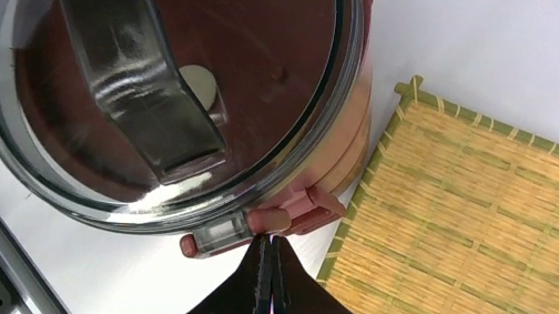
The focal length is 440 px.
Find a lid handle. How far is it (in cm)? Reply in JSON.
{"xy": [140, 89], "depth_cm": 11.5}
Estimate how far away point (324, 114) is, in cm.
14.8
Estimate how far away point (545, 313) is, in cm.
33.1
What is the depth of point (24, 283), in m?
0.437
